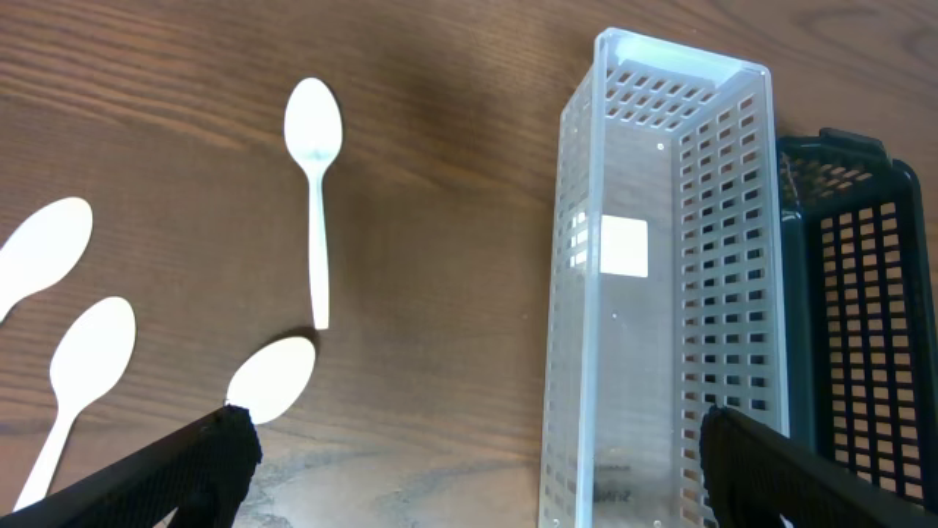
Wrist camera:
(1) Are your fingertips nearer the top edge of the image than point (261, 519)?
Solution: yes
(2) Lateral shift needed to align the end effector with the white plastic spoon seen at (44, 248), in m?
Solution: 0.256 to the left
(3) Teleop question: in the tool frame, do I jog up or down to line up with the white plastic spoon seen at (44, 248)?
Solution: down
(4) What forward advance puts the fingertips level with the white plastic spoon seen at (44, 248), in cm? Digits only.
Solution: 18.6
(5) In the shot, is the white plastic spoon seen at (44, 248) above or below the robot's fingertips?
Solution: above
